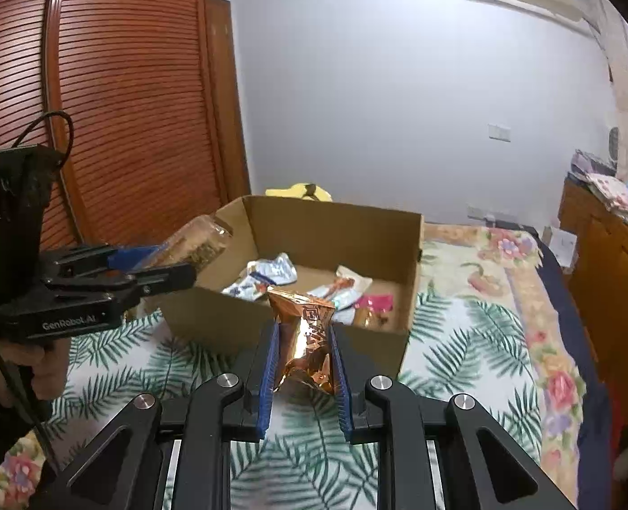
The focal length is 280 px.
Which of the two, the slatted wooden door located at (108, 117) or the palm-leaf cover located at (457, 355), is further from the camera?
The slatted wooden door.
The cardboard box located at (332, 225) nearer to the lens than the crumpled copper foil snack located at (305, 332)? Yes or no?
No.
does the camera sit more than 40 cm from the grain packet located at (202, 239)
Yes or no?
No.
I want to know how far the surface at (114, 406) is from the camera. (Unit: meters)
0.238 m.
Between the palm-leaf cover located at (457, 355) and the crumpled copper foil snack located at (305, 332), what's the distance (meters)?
0.283 m.
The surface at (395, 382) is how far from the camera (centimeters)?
7.7 cm.
